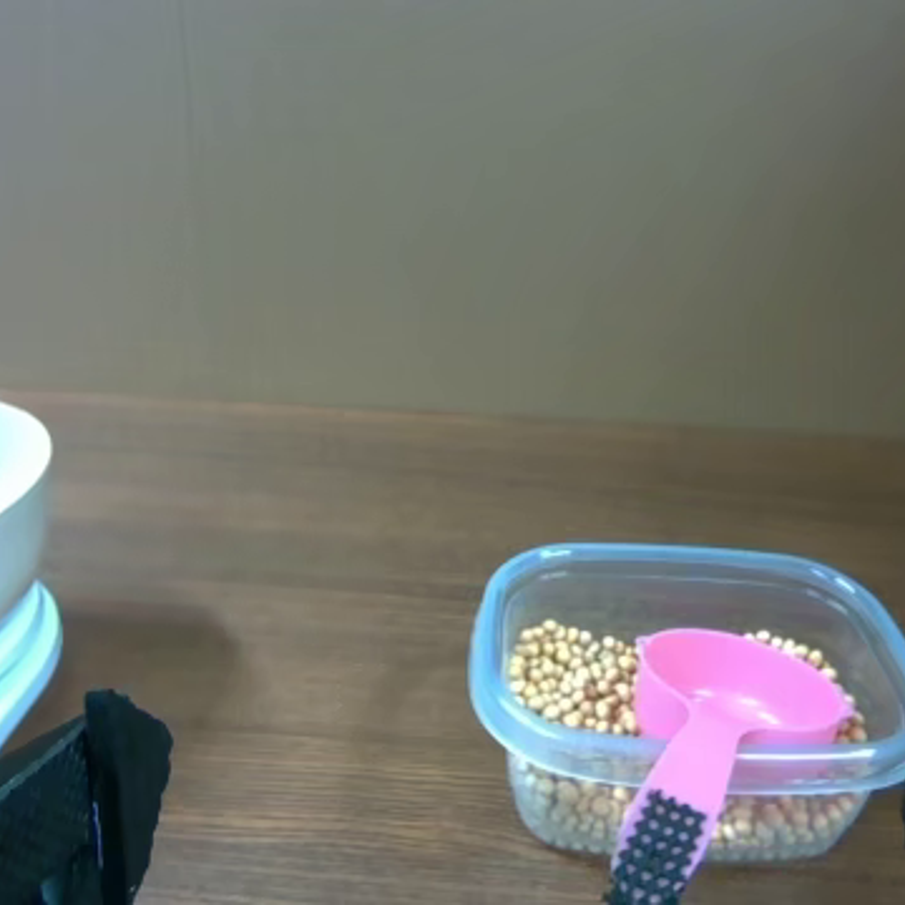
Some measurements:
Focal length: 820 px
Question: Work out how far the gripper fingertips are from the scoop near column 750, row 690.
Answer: About 22.5 cm from the scoop near column 750, row 690.

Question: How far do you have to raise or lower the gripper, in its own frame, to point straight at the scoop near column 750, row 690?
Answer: Shift 13.3 cm down.

